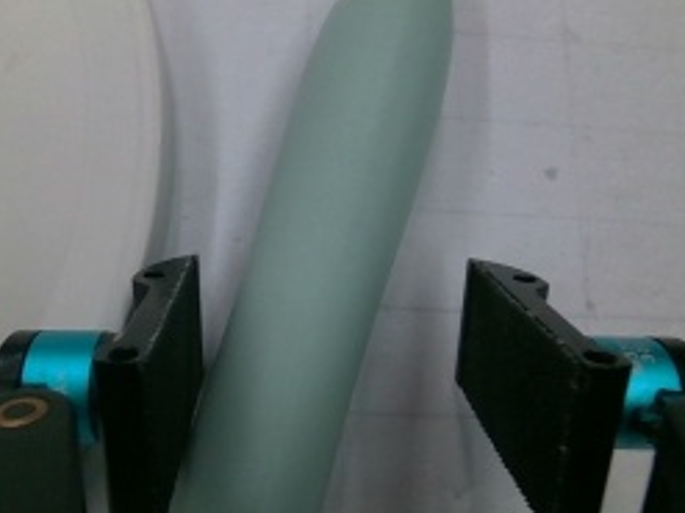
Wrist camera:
Question: What's the range from the camera to the surface at [339, 153] in centimetres?
Answer: Roughly 10.0 cm from the viewpoint.

Question: How far back from the lens is the surface at [644, 51] in centimetres?
Answer: 13.8 cm, roughly.

Question: Compute the norm of the vector from the surface at [486, 389] to the surface at [339, 153]. Use centimetres.
Answer: About 4.3 cm apart.

Question: How far from the surface at [90, 192] is the surface at [644, 51] in centimetres?
Answer: Around 11.9 cm.

Question: The surface at [295, 34] or the surface at [90, 192], farther from camera?
Answer: The surface at [295, 34], it's more distant.

Question: Report the depth value at the surface at [506, 128]. Use centimetres.
Answer: I'd estimate 12.7 cm.

Question: Is the surface at [486, 389] less than 14 cm out from the lens?
Answer: Yes.

